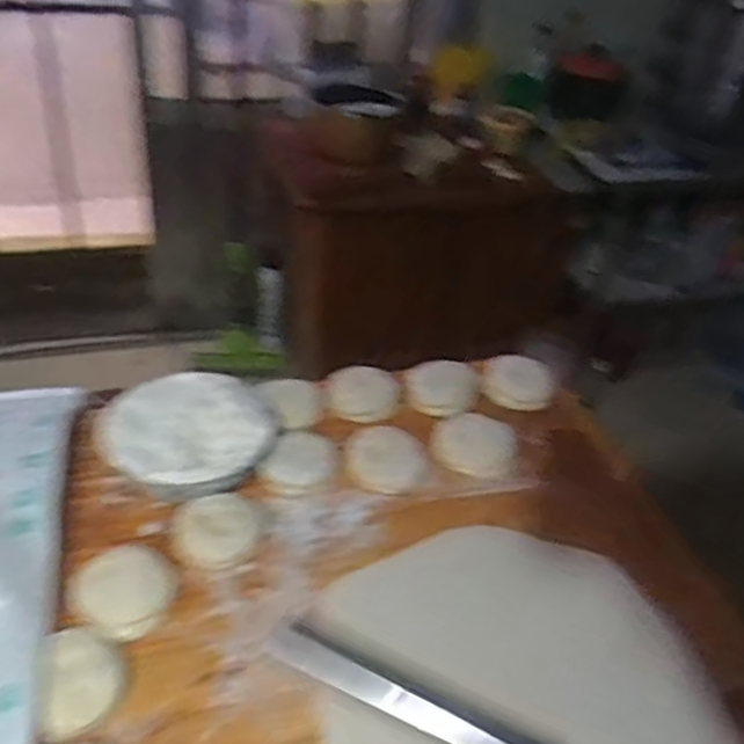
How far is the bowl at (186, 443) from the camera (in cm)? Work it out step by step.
Edge pixels: (93, 431), (279, 431)
Real size ≈ 23.0 cm
Size in the image = 279 − 93 = 186 px
Focal length ≈ 780 px
Distance from the camera = focal length × real size ÷ size in the image = 780 × 23.0 ÷ 186 = 96.5 cm
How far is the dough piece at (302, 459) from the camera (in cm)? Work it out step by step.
Edge pixels: (257, 467), (337, 467)
Real size ≈ 10.1 cm
Size in the image = 337 − 257 = 80 px
Distance from the camera = focal length × real size ÷ size in the image = 780 × 10.1 ÷ 80 = 98.5 cm
